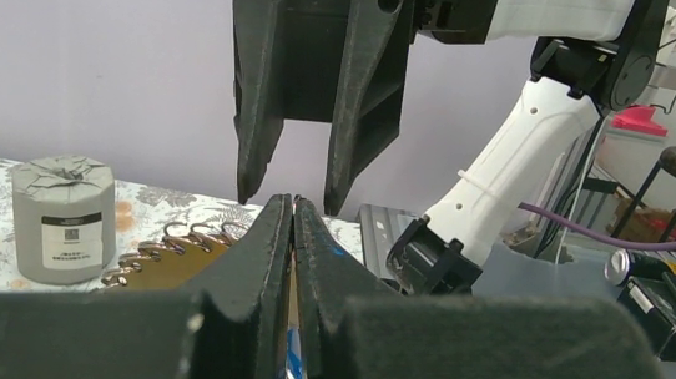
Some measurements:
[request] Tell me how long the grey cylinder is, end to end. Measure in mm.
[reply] 147
